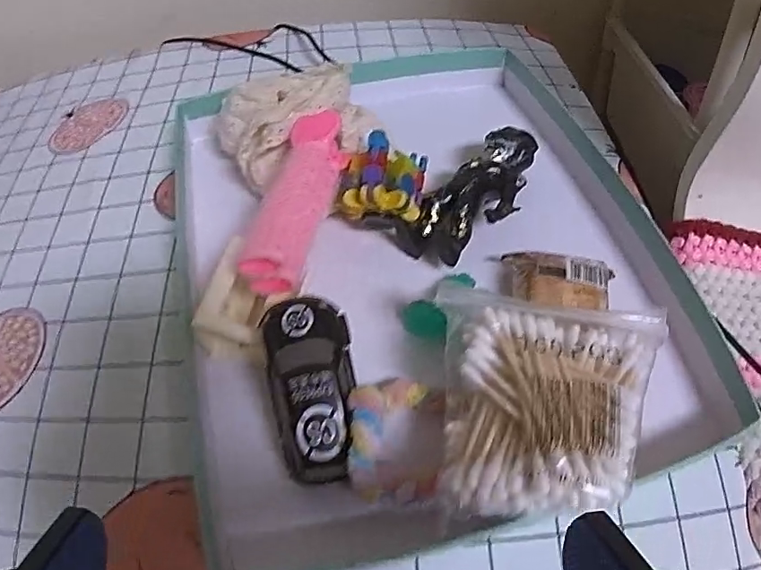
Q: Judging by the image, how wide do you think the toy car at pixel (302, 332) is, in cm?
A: 3.0 centimetres
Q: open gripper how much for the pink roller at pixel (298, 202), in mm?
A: I'd say 28 millimetres.
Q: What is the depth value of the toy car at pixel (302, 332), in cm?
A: Estimated at 20.4 centimetres.
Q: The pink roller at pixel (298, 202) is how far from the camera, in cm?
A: About 22.8 centimetres from the camera.
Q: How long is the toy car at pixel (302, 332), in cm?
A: around 6.9 centimetres
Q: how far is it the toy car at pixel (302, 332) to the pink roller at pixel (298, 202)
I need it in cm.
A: That's roughly 6.1 centimetres.
